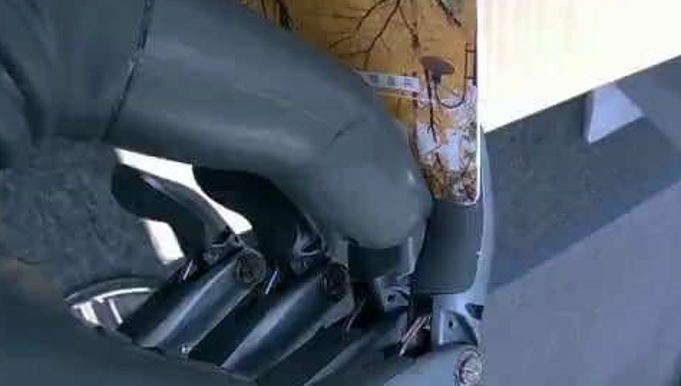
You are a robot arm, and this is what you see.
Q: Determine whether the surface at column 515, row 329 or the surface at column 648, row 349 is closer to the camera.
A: the surface at column 515, row 329
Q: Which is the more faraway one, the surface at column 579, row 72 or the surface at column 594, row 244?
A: the surface at column 594, row 244
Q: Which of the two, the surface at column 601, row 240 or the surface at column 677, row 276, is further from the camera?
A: the surface at column 677, row 276
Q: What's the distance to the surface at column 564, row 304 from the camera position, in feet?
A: ~6.7 ft
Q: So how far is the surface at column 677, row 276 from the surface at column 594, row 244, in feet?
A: ~2.4 ft
